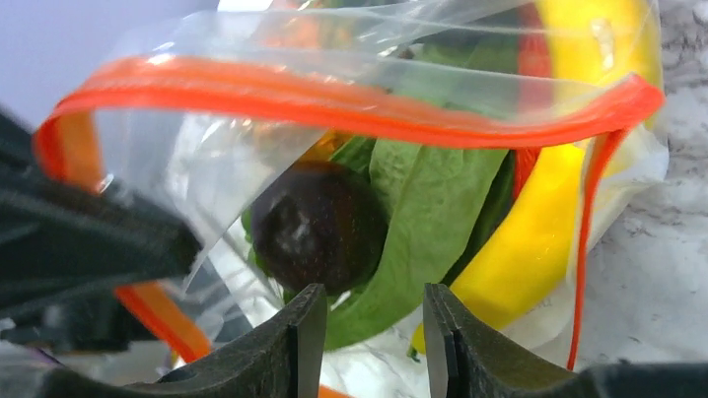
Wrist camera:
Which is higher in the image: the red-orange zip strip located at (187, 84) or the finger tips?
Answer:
the red-orange zip strip located at (187, 84)
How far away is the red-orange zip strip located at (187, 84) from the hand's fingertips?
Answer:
3.5 inches
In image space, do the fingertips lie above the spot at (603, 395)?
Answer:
yes
